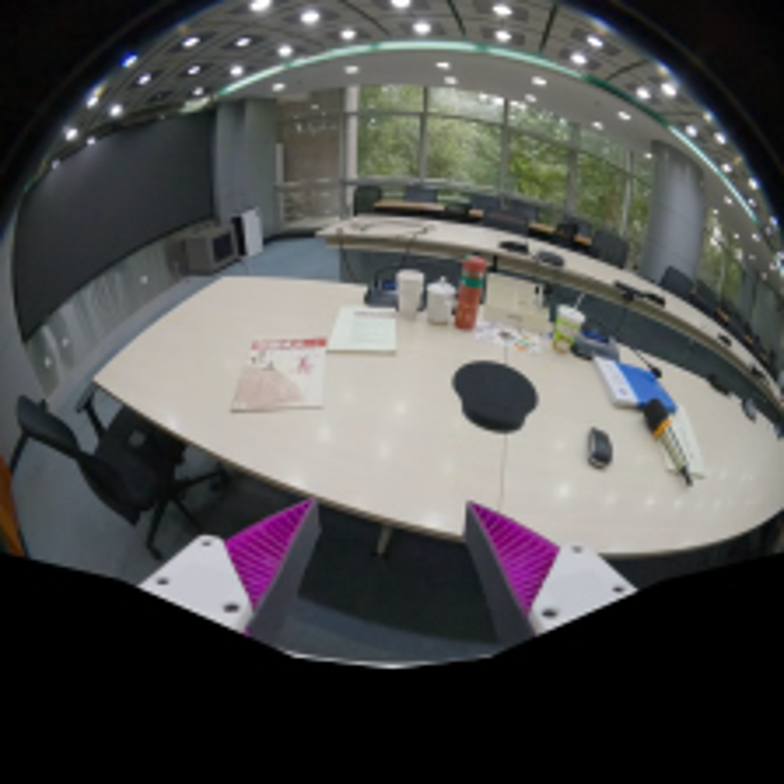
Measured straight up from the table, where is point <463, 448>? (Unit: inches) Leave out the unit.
0.0
